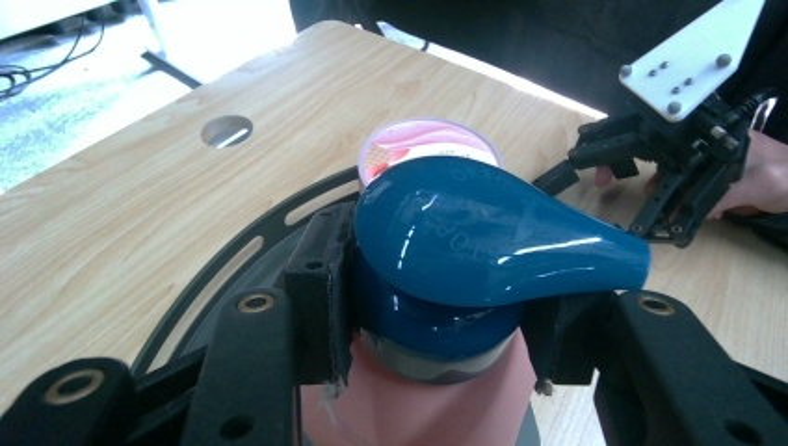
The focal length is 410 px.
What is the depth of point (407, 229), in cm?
7.9
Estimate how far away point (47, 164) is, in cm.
119.8
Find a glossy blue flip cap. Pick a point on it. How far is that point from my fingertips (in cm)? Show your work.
Where the fingertips would meet: at (428, 250), depth ~ 11.4 cm
Glossy blue flip cap: at (471, 240), depth ~ 7.6 cm
Forward = object depth - fingertip depth = 7.6 - 11.4 = -3.8 cm
Right of the fingertips ~ 0.5 cm
Down from the fingertips ~ -0.4 cm
Straight-line distance = sqrt(forward**2 + right**2 + down**2) = sqrt((-3.8)**2 + 0.5**2 + (-0.4)**2) = 3.9 cm
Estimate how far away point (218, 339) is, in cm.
6.2
